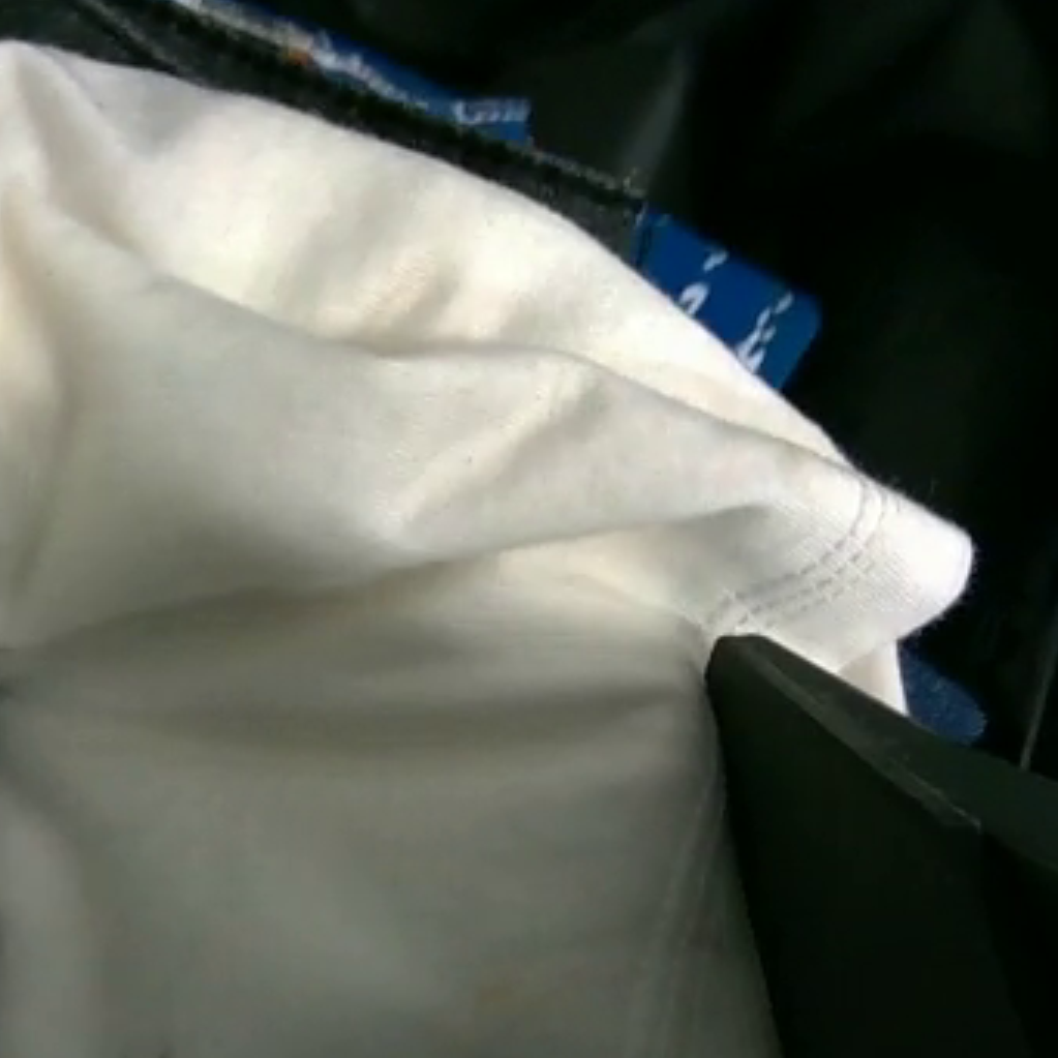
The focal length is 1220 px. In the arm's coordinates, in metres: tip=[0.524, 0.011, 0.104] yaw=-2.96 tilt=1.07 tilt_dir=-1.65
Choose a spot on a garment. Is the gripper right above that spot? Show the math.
Garment: at (314, 792)
Going straight down, the gripper lands at: (336, 662)
Error right in the picture: about -0.010 m
Error up in the picture: about -0.013 m
Picture right, in the arm's axes = (cos(yaw), sin(yaw)) = (cos(-2.96), sin(-2.96)) = (-0.984, -0.181)
Picture up, in the arm's axes = (-sin(yaw), cos(yaw)) = (0.181, -0.984)
Move = error right * picture right + error up * picture up = -0.010 * (-0.984, -0.181) + (-0.013) * (0.181, -0.984) = (0.007, 0.015) m
Target = tip + move = (0.524, 0.011) + (0.007, 0.015) = (0.531, 0.026) m
Length of the move = sqrt(0.007^2 + 0.015^2) = 0.017 m
Lined up (within 0.02 m)? 0.017 < 0.02, so yes
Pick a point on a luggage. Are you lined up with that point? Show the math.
Luggage: at (873, 110)
Going straight down, the gripper lands at: (336, 662)
Error right in the picture: about 0.129 m
Error up in the picture: about 0.111 m
Picture right, in the arm's axes = (cos(yaw), sin(yaw)) = (cos(-2.96), sin(-2.96)) = (-0.984, -0.181)
Picture up, in the arm's axes = (-sin(yaw), cos(yaw)) = (0.181, -0.984)
Move = error right * picture right + error up * picture up = 0.129 * (-0.984, -0.181) + 0.111 * (0.181, -0.984) = (-0.107, -0.133) m
Target = tip + move = (0.524, 0.011) + (-0.107, -0.133) = (0.417, -0.122) m
Length of the move = sqrt((-0.107)^2 + (-0.133)^2) = 0.171 m
Lined up (within 0.02 m)? 0.171 >= 0.02, so no
